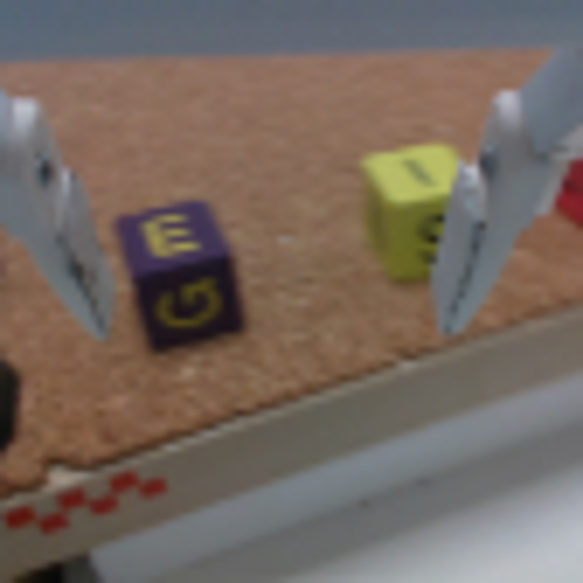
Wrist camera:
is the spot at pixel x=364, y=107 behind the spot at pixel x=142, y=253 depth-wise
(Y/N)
Y
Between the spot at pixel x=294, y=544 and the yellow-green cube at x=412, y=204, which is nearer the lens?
The yellow-green cube at x=412, y=204
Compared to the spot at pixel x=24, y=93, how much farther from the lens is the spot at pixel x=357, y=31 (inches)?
About 8.7 inches
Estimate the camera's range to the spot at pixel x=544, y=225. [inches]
About 12.0 inches
